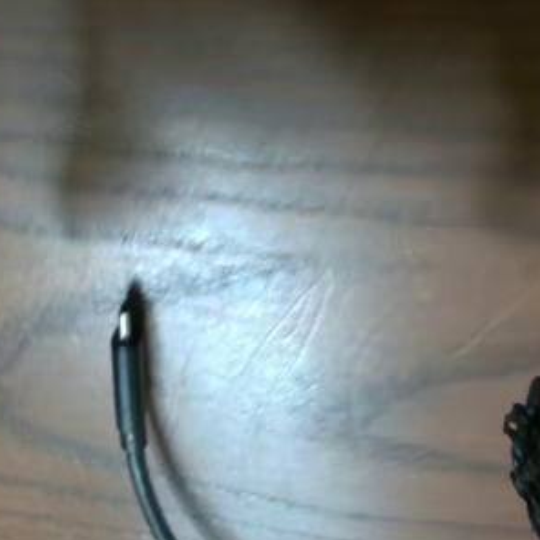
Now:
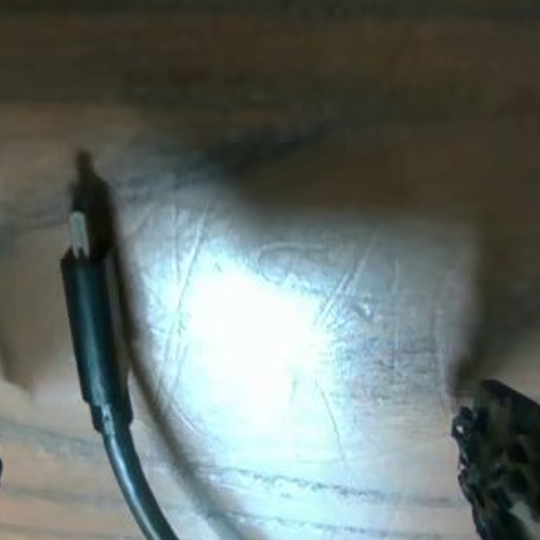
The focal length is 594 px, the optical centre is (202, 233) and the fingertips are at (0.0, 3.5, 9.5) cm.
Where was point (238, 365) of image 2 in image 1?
[219, 411]
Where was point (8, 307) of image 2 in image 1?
[70, 362]
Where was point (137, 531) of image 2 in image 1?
[142, 526]
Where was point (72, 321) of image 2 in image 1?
[114, 378]
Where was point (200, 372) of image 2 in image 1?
[193, 414]
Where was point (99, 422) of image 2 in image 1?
[125, 444]
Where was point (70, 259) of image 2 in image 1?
[116, 339]
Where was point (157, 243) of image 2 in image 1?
[174, 330]
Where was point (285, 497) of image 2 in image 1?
[248, 506]
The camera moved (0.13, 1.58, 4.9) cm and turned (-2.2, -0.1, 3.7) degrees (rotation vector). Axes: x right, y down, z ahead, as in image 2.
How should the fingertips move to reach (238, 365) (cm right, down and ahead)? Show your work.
Same point in image 1: (219, 411)
Lens distortion: small
With the camera's turn undone = (219, 411) rotated by (2.2, 0.1, -3.7) degrees = (230, 385)
Shift in y = 385 - 365 = 20 px
Pixels from centre = 385 - 233 = 152 px
Depth = (focal length * move down - pixels from centre * move ahead) / shift = (594 * 1.58 - 152 * 4.9) / 20 = (938.52 - 744.8) / 20 = 193.72 / 20 = 9.7 cm
Right of the camera = (x - centre x) * depth / focal length = (238 - 202) * 9.7 / 594 = 0.6 cm
Down from the camera = (y - centre y) * depth / focal length = (365 - 233) * 9.7 / 594 = 2.2 cm
From the fingertips = (right, down, depth) - fingertips = (0.6, 2.2, 9.7) - (0.0, 3.5, 9.5) = (0.6, -1.3, 0.2) cm
Between the fingers? maybe
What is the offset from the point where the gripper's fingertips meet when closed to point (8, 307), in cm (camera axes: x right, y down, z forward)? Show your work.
Same point in image 1: (70, 362)
Lens distortion: small
With the camera's turn undone = (70, 362) rotated by (2.2, 0.1, -3.7) degrees = (80, 346)
Shift in x = 80 - 8 = 72 px
Pixels from centre = 80 - 202 = -122 px
Depth = (focal length * move right - pixels from centre * move ahead) / shift = (594 * 0.13 - (-122) * 4.9) / 72 = (77.22 - (-597.8)) / 72 = 675.02 / 72 = 9.4 cm
Right of the camera = (x - centre x) * depth / focal length = (8 - 202) * 9.4 / 594 = -3.1 cm
Down from the camera = (y - centre y) * depth / focal length = (307 - 233) * 9.4 / 594 = 1.2 cm
From the fingertips = (right, down, depth) - fingertips = (-3.1, 1.2, 9.4) - (0.0, 3.5, 9.5) = (-3.1, -2.3, -0.1) cm
Between the fingers? no
